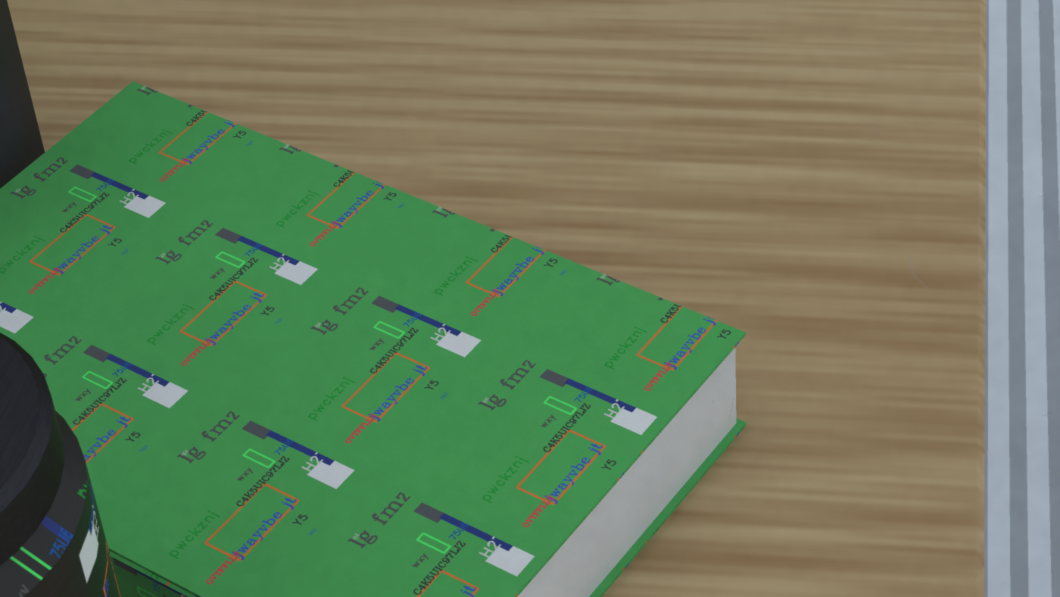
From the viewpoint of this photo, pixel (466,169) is 706 mm away.
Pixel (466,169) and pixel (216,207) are 85 mm apart.
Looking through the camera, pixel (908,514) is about 601 mm away.
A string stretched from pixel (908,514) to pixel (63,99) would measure 288 mm.
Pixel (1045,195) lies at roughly 1744 mm from the camera.
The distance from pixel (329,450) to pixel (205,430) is 31 mm.
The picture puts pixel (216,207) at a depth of 650 mm.
